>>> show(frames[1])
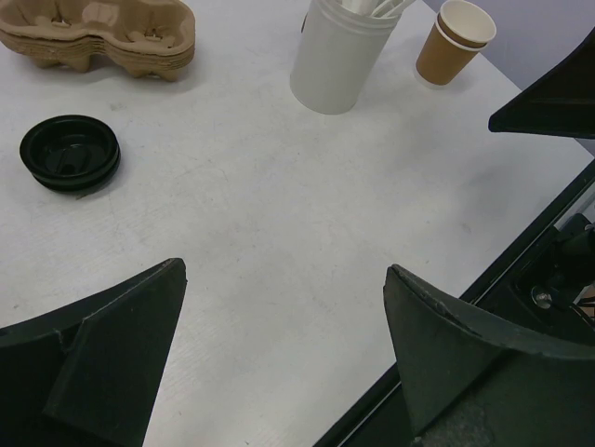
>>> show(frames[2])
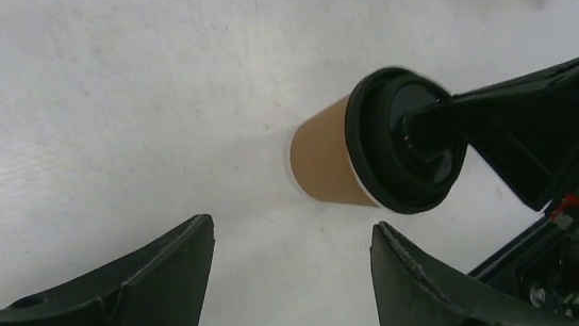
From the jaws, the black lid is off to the right as seen in the photo.
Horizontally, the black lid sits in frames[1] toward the left.
